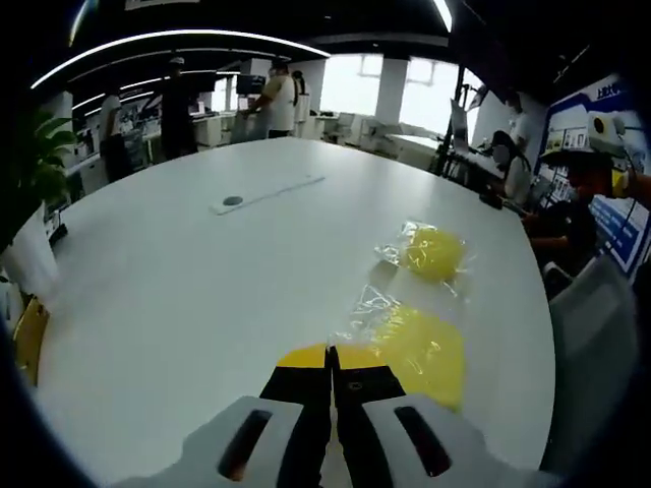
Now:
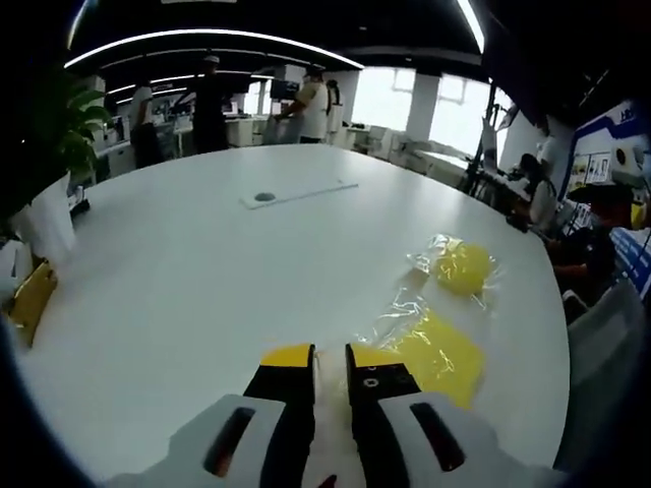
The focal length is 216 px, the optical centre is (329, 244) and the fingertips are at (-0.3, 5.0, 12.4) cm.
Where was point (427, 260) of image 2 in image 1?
[396, 251]
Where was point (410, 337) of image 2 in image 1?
[387, 330]
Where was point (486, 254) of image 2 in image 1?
[457, 239]
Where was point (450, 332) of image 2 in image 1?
[426, 323]
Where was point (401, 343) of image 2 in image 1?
[380, 337]
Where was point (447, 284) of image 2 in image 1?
[417, 272]
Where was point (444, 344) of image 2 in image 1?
[421, 335]
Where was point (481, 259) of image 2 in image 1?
[451, 246]
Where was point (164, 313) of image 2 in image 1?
[151, 328]
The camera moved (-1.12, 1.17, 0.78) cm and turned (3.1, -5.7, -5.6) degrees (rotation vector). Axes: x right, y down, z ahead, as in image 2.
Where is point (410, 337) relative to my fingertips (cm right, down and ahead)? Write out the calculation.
Same point in image 1: (387, 330)
Lens distortion: too large to triangulate
Estimated depth ≈ 13.5 cm
Right of the camera ≈ 5.7 cm
Down from the camera ≈ 6.6 cm
From the fingertips = (right, down, depth) - fingertips = (5.7, 6.6, 13.5) - (-0.3, 5.0, 12.4) = (6.0, 1.6, 1.1) cm
Between the fingers? no
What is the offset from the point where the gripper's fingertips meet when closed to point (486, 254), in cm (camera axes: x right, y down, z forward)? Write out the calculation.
Same point in image 1: (457, 239)
Lens distortion: too large to triangulate
Estimated depth ≈ 24.4 cm
Right of the camera ≈ 22.1 cm
Down from the camera ≈ 1.5 cm
From the fingertips = (right, down, depth) - fingertips = (22.1, 1.5, 24.4) - (-0.3, 5.0, 12.4) = (22.4, -3.5, 12.0) cm
Between the fingers? no
